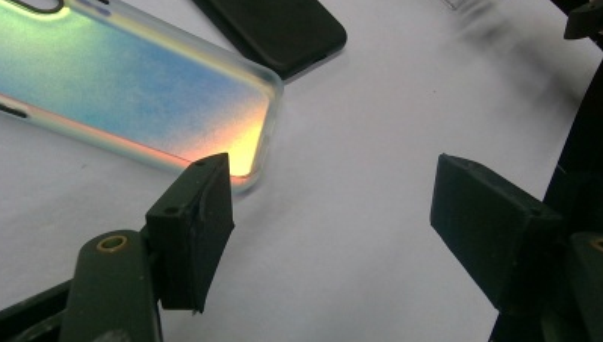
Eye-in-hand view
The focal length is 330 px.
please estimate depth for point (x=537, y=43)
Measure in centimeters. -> 37.2 cm
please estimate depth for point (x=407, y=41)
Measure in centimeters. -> 26.6 cm
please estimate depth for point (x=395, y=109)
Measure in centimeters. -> 22.2 cm
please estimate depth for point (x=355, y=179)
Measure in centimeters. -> 18.3 cm
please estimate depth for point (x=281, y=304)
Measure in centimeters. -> 13.7 cm
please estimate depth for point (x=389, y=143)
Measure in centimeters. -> 20.6 cm
